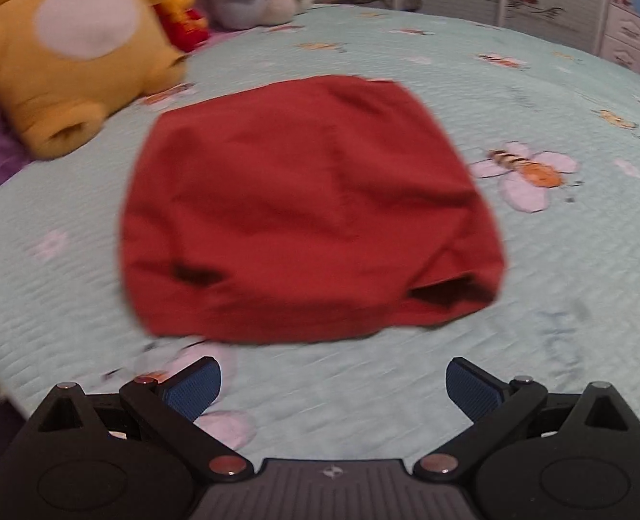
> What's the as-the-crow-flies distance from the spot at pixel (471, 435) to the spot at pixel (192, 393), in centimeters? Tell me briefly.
Straight line: 9.0 centimeters.
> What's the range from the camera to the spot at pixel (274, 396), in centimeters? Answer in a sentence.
The camera is 22.8 centimeters from the spot at pixel (274, 396).
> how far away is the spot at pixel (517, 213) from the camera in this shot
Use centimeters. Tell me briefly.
About 34.3 centimeters.
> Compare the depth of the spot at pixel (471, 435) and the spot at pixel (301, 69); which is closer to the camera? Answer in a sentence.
The closer one is the spot at pixel (471, 435).
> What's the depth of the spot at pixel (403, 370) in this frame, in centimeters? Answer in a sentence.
Its depth is about 23.6 centimeters.
